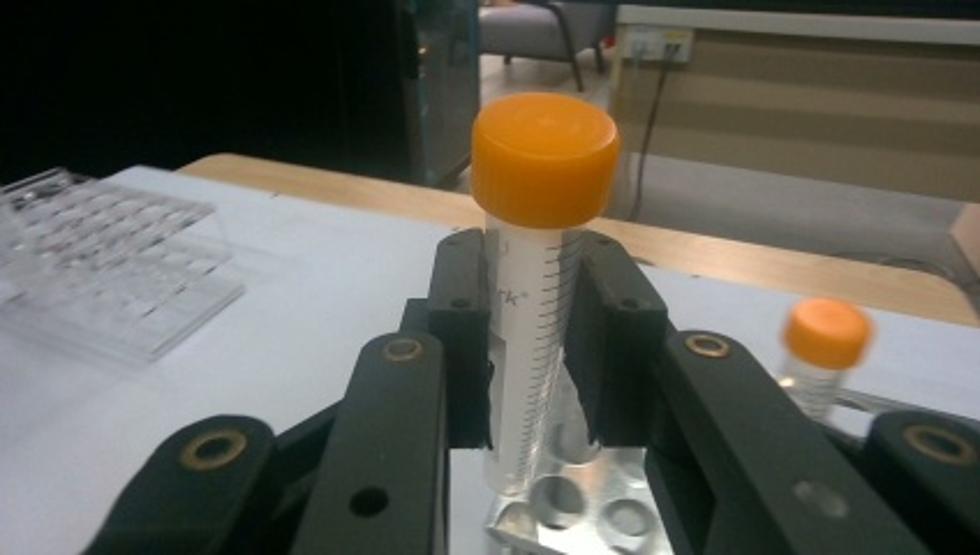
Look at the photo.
If the orange cap seen at (546, 137) had been mistakenly moved to exactly where the orange-capped tube seen at (828, 327) is, which way would it need to go back in the image, left or right? Left.
If a cover slid in from the right edge of the image, would the orange cap seen at (546, 137) be hidden before or after the orange-capped tube seen at (828, 327)? After.
Viewed upside down, would the orange-capped tube seen at (828, 327) look lower in the photo than the orange cap seen at (546, 137)? No.
In OpenGL-style texture coordinates with v = 0 at the bottom of the image, which has the greater v, the orange-capped tube seen at (828, 327) or the orange cap seen at (546, 137)? The orange cap.
